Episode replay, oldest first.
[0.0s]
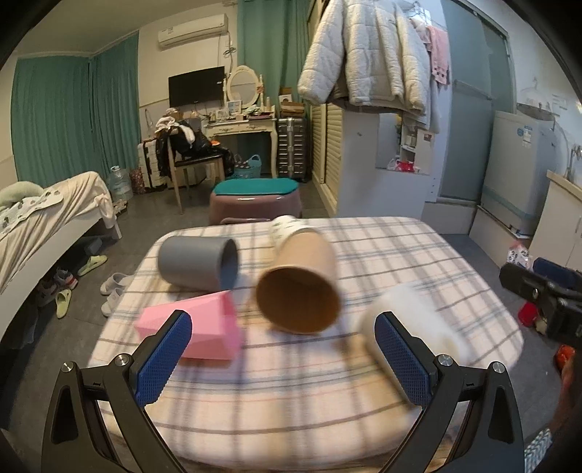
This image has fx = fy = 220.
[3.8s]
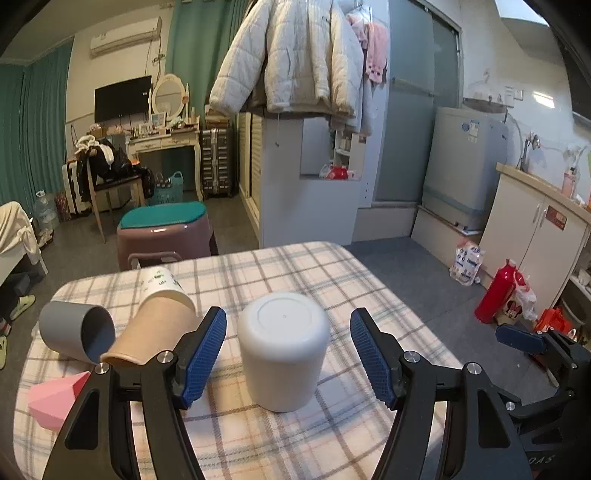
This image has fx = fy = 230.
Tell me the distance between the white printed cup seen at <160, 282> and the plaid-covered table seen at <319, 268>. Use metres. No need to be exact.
Roughly 0.24 metres.
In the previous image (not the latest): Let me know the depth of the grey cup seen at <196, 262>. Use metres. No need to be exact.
Roughly 0.25 metres.
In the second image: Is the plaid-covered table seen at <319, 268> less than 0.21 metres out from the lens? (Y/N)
N.
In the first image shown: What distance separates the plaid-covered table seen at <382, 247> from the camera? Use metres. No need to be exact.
Roughly 0.36 metres.
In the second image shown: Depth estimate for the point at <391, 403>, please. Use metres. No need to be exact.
Roughly 0.06 metres.
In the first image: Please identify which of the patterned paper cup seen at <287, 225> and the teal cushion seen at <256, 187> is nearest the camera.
The patterned paper cup.
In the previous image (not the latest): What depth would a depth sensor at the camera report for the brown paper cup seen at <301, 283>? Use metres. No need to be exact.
Roughly 0.28 metres.
